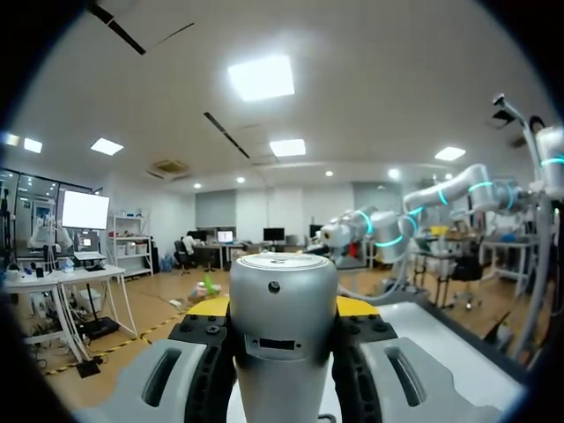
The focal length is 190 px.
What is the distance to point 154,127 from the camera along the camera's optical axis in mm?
2017

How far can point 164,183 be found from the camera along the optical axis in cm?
430.7

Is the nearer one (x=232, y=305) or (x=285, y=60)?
(x=232, y=305)

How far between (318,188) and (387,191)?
6.631 ft

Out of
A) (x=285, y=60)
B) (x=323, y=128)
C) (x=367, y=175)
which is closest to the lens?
(x=285, y=60)

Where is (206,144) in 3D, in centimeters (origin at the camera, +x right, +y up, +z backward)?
(-138.6, 128.1, -286.3)

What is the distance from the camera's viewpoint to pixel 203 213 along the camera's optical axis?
5.29 m

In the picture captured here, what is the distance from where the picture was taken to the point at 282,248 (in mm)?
4530

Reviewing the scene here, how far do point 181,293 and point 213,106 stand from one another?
3.02m

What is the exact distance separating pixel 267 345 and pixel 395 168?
16.082 ft

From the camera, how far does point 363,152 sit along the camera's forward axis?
3.39 metres

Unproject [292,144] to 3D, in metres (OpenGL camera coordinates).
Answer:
(0.102, 1.304, -3.175)

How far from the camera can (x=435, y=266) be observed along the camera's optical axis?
283.1cm

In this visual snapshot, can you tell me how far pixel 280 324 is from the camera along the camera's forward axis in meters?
0.07

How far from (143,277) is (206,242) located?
7.354ft

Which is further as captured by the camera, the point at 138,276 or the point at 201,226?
the point at 201,226

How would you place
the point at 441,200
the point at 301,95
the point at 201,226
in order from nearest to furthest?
the point at 441,200
the point at 301,95
the point at 201,226

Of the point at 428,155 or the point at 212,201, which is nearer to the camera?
the point at 428,155

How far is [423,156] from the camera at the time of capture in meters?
3.22

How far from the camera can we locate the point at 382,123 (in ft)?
7.69

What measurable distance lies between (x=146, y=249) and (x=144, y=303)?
2204mm

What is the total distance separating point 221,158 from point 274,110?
177.8cm

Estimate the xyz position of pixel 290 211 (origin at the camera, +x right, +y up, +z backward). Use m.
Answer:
(0.105, 0.154, -4.995)
